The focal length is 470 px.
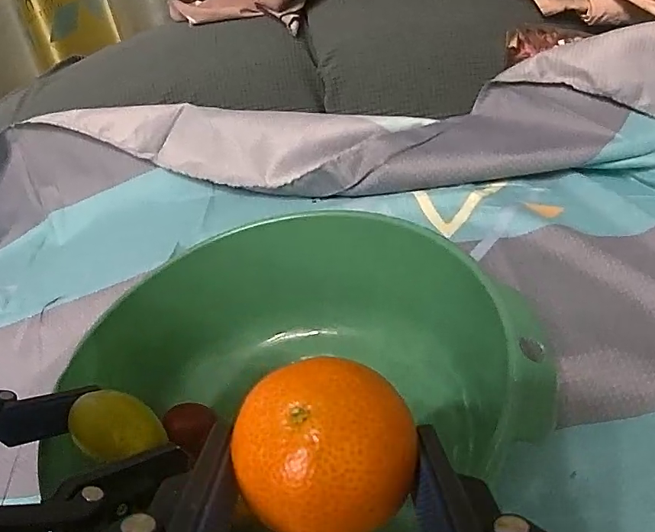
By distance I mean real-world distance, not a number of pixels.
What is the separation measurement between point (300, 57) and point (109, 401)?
1.520 feet

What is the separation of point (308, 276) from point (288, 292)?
16 mm

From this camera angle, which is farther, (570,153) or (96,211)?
(96,211)

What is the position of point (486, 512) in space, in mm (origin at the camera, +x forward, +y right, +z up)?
(77, 31, -46)

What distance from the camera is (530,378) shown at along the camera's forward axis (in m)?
0.142

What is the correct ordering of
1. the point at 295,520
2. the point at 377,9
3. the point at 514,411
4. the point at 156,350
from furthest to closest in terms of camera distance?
the point at 377,9
the point at 156,350
the point at 514,411
the point at 295,520

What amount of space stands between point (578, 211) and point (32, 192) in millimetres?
634

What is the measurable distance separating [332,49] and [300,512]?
511 mm

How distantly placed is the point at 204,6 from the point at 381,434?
0.599 metres

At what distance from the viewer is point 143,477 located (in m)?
0.137

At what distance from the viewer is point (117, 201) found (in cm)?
51.7

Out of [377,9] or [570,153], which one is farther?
[377,9]

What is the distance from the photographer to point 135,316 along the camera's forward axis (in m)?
0.238

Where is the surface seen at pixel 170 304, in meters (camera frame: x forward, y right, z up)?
(0.250, -0.087, -0.020)

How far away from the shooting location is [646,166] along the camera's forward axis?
0.359 meters

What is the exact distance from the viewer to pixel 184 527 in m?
0.072

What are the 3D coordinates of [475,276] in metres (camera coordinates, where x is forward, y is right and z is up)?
(0.180, 0.058, -0.003)

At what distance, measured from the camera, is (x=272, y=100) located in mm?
521

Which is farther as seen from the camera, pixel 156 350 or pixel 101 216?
pixel 101 216

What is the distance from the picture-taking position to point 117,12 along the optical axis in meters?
0.858

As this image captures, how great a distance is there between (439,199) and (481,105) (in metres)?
0.153

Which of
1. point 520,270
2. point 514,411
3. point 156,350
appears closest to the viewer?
point 514,411

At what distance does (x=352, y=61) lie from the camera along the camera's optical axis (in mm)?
499
